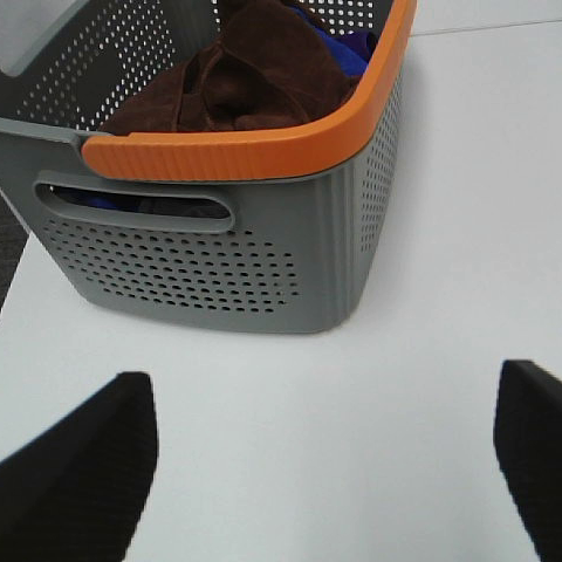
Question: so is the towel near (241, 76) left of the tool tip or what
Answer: Yes

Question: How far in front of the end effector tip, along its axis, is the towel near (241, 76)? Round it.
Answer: 15 in

